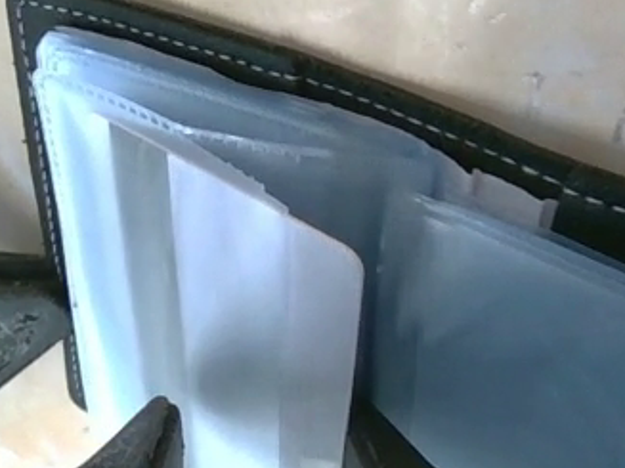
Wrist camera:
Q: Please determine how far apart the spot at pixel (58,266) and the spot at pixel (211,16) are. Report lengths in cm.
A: 7.3 cm
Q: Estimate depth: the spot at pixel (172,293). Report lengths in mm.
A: Maybe 143 mm.
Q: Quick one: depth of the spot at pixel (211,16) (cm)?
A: Approximately 13.1 cm.
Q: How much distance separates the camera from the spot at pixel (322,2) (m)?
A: About 0.118 m from the camera.
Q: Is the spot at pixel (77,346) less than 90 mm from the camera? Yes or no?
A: no
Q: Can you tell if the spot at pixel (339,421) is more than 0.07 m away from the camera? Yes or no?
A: yes
